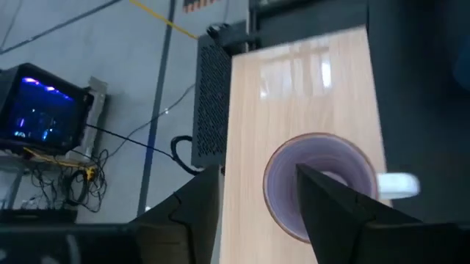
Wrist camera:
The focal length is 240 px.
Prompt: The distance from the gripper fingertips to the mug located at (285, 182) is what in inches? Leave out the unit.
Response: 4.2

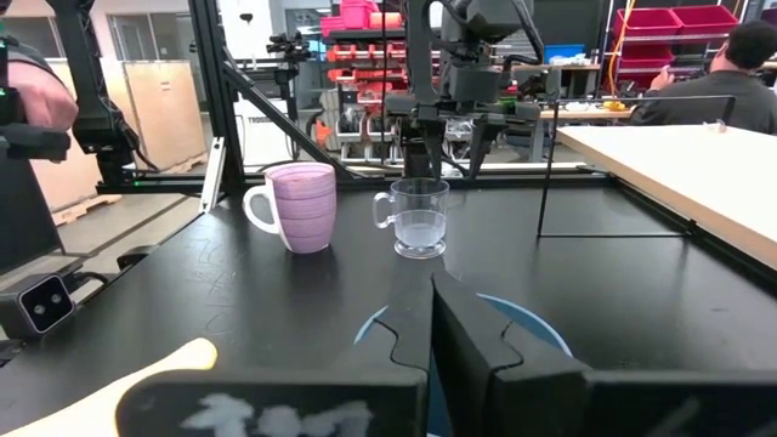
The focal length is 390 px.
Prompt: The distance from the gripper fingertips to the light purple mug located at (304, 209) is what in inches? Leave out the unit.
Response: 15.5

